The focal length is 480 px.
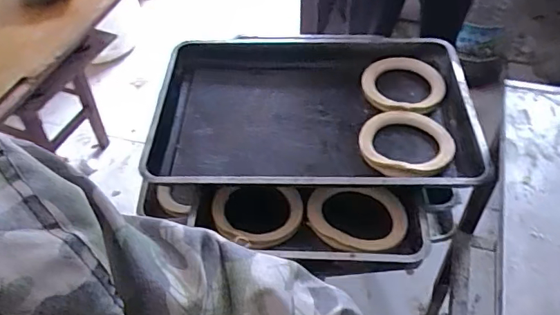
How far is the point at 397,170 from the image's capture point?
2.858 ft

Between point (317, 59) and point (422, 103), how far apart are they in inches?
10.93

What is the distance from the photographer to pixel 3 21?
1680 mm

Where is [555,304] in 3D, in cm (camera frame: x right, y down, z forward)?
(30.1, 16.1, 52.9)

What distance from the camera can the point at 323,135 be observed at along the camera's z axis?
3.168 ft

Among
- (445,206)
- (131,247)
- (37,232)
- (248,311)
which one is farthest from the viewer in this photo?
(445,206)

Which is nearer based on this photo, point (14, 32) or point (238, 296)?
point (238, 296)

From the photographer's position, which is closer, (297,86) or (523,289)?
(523,289)

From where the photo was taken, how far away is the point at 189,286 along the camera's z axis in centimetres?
28.9

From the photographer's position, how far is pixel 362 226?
1044 millimetres

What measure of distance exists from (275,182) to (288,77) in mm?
398

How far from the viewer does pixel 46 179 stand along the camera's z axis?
257 millimetres

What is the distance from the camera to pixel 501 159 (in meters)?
0.695

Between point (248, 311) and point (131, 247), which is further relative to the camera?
point (248, 311)

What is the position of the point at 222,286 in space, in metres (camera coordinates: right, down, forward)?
(-0.038, 0.086, 0.323)

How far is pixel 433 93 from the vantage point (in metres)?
1.053

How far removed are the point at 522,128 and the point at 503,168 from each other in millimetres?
74

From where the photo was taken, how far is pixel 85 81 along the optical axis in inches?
72.00

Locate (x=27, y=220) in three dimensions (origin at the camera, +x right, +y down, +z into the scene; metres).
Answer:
(-0.125, 0.031, 0.239)

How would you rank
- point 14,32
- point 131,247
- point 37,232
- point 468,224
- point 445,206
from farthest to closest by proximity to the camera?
1. point 14,32
2. point 468,224
3. point 445,206
4. point 131,247
5. point 37,232

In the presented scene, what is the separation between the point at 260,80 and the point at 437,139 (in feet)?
1.416

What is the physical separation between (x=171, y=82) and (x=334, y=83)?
1.215 ft

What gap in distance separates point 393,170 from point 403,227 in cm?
10.7
